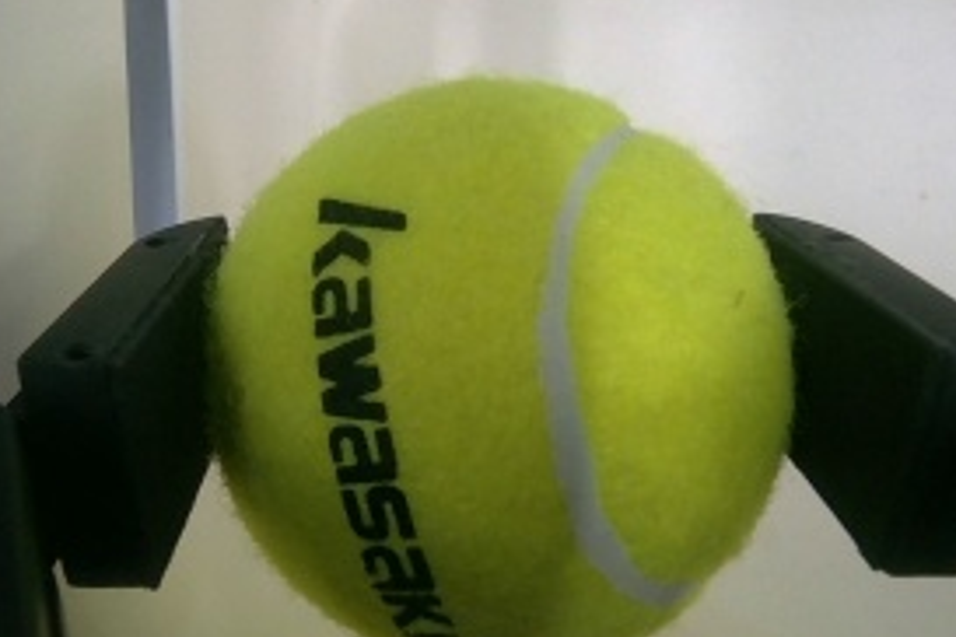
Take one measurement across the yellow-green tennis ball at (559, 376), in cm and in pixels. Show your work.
Real span ≈ 6.2 cm
Edges: (222, 376), (789, 376)
Apparent span = 789 - 222 = 567 px
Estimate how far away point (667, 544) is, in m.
0.074
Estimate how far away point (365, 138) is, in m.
0.082
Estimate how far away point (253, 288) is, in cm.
8.1
